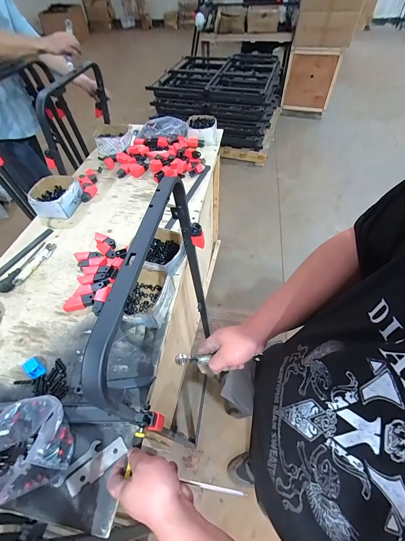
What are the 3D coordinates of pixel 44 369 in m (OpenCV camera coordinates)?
(-0.388, 0.244, 0.629)

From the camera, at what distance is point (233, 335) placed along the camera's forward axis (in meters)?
0.450

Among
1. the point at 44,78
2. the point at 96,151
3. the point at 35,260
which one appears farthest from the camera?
the point at 44,78

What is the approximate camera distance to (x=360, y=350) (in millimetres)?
240

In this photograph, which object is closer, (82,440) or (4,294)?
(82,440)

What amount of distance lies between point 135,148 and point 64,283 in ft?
2.862

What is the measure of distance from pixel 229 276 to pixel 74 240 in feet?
3.654

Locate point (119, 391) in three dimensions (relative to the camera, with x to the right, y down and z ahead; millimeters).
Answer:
(-131, 190, 403)

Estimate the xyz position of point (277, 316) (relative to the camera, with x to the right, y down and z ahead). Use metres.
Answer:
(0.125, 0.076, 0.426)

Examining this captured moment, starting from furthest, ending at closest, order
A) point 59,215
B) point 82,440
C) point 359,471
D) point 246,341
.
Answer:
point 59,215 → point 82,440 → point 246,341 → point 359,471

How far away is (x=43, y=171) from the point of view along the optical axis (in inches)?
67.71

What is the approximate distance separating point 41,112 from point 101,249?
670mm

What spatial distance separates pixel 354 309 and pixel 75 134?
2075mm

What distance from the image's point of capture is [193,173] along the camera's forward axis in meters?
1.195

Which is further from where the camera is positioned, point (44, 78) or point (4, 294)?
point (44, 78)

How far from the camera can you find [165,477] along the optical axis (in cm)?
34.4

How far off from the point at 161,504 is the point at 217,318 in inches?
47.76

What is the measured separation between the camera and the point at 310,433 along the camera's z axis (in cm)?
26.5

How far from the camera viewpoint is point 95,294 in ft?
2.432

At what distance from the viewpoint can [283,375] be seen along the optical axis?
0.338 m

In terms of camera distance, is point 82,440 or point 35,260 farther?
point 35,260

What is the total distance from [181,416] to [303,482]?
112.4 centimetres

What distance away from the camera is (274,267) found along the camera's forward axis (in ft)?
6.123
